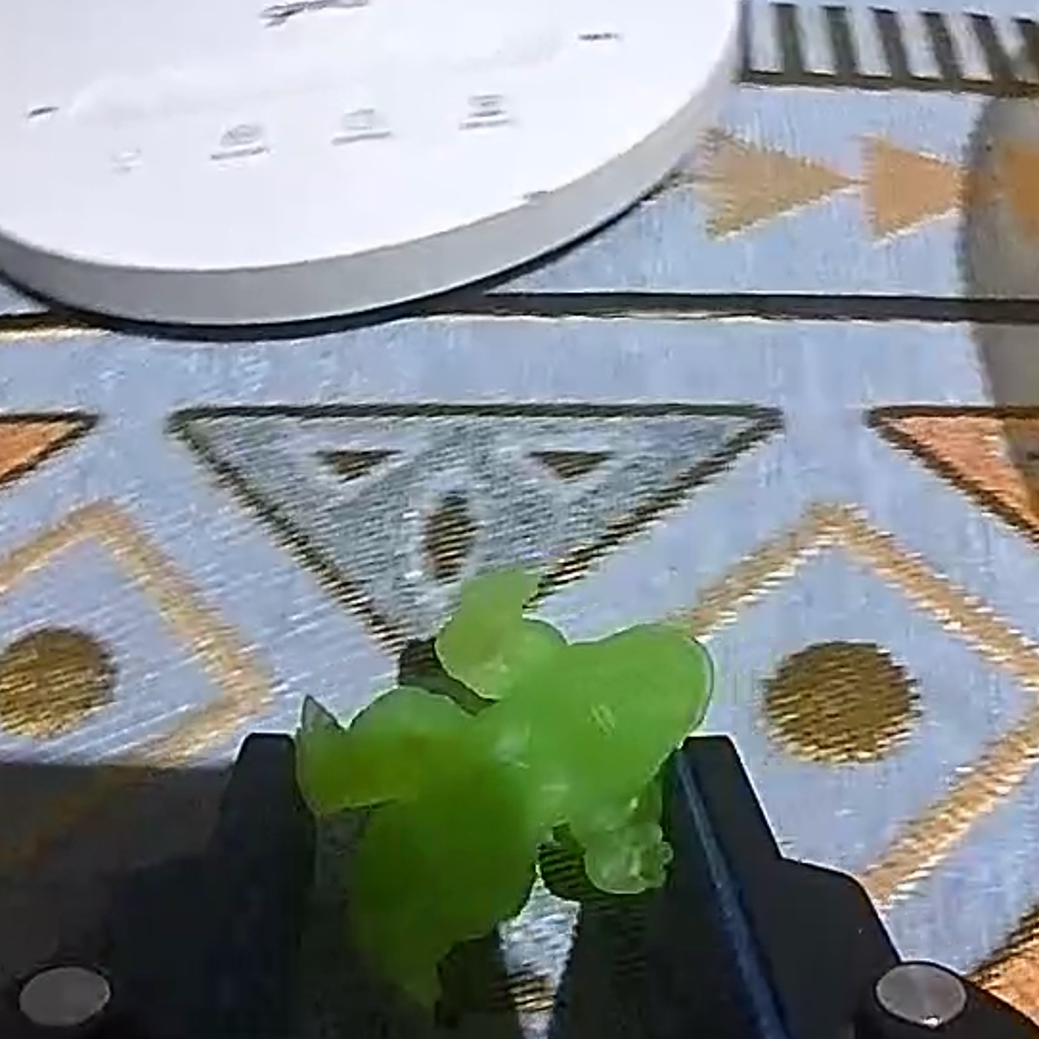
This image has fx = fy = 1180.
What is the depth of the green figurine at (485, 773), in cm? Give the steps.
Real size ≈ 3.9 cm
Edges: (362, 836), (708, 660)
Apparent size = √((708 − 362)² + (836 − 660)²) = 388 px
Distance = focal length × real size / apparent size = 1180 × 3.9 / 388 = 11.9 cm
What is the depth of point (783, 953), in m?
0.084
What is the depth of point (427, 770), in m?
0.109
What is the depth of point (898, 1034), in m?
0.072
